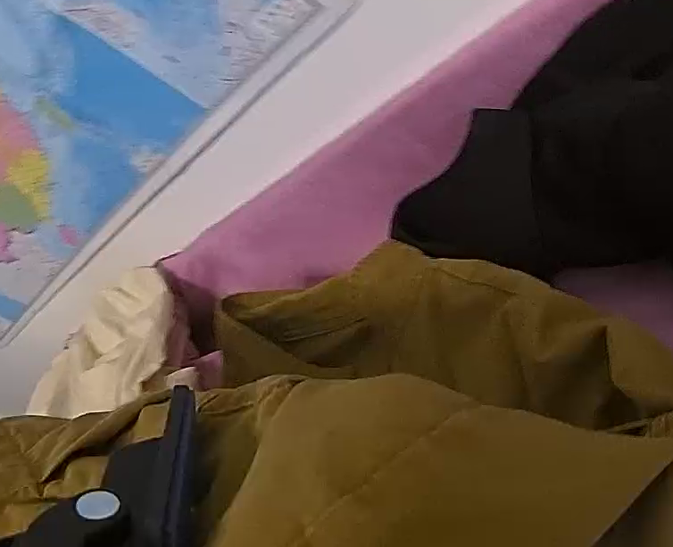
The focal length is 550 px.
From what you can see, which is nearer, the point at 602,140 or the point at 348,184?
the point at 602,140

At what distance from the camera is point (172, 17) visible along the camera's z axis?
0.337m

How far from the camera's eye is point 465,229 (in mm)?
330

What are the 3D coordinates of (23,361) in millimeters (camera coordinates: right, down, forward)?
(-582, 174, 905)

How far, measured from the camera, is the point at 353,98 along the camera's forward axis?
38.1 cm

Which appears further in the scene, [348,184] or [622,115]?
[348,184]

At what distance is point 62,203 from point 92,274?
0.425ft

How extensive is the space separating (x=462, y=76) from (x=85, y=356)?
0.479 m

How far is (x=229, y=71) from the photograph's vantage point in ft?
1.223

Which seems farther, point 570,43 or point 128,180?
point 128,180

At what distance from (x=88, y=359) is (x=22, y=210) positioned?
18.4 cm

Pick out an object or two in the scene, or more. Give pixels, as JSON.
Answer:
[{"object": "jacket", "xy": [408, 455]}]

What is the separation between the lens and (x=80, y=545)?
0.065 m

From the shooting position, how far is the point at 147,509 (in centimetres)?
7.9

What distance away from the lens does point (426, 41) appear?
13.16 inches

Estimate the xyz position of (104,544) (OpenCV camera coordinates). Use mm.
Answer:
(-33, 41, 69)

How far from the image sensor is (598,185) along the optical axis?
0.245m

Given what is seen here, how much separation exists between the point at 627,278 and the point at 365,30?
22.0cm
